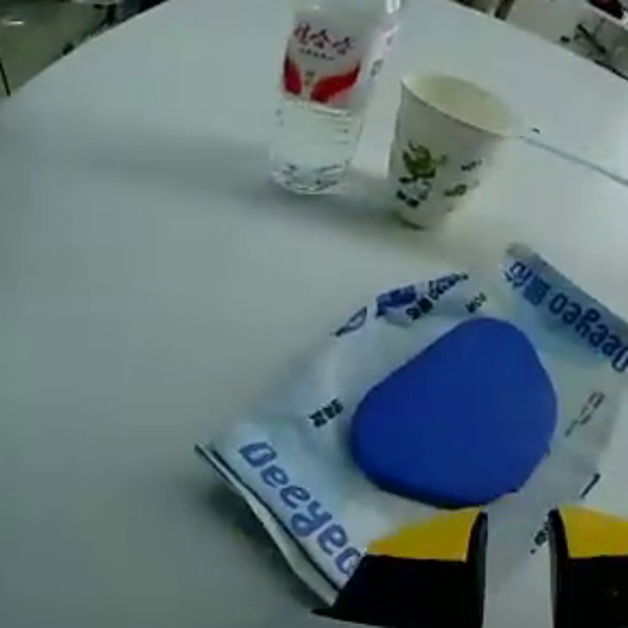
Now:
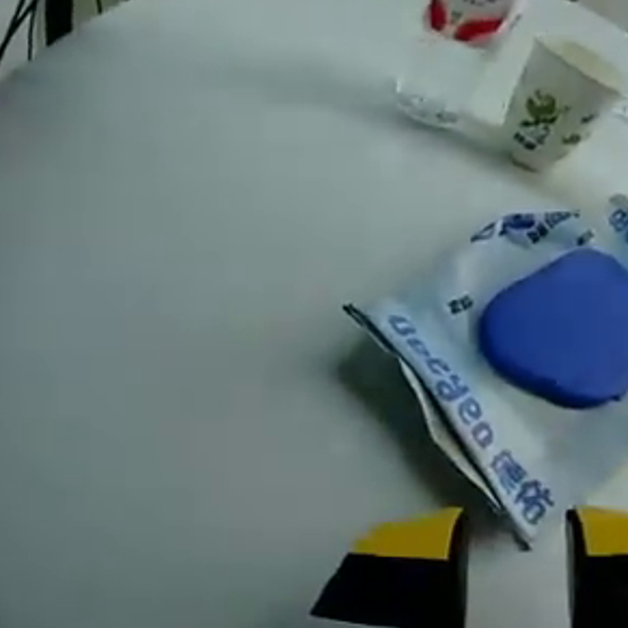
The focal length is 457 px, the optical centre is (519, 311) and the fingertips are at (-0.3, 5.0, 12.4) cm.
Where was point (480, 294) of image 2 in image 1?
[350, 395]
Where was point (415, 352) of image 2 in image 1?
[269, 485]
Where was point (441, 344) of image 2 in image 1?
[304, 464]
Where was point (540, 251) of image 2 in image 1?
[423, 328]
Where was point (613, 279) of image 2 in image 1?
[508, 348]
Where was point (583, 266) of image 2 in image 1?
[472, 340]
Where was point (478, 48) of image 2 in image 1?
[336, 108]
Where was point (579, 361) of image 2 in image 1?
[467, 456]
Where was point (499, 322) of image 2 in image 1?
[370, 427]
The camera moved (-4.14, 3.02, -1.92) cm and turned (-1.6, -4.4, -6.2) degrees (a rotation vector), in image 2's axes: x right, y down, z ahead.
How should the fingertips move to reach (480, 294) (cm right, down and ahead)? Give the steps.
In image 1: (350, 395)
Lens distortion: too large to triangulate
Depth by eye ~ 20.2 cm
Right of the camera = (x - centre x) * depth / focal length = (480 - 519) * 20.2 / 457 = -1.7 cm
Down from the camera = (y - centre y) * depth / focal length = (294 - 311) * 20.2 / 457 = -0.8 cm
Offset = (right, down, depth) - fingertips = (-1.7, -0.8, 20.2) - (-0.3, 5.0, 12.4) = (-1.4, -5.8, 7.8) cm
Between the fingers? no
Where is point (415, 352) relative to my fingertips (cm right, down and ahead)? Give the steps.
In image 1: (269, 485)
Lens distortion: too large to triangulate
Depth by eye ~ 14.9 cm
Right of the camera = (x - centre x) * depth / focal length = (415 - 519) * 14.9 / 457 = -3.4 cm
Down from the camera = (y - centre y) * depth / focal length = (352 - 311) * 14.9 / 457 = 1.3 cm
Offset = (right, down, depth) - fingertips = (-3.4, 1.3, 14.9) - (-0.3, 5.0, 12.4) = (-3.1, -3.7, 2.5) cm
Between the fingers? no
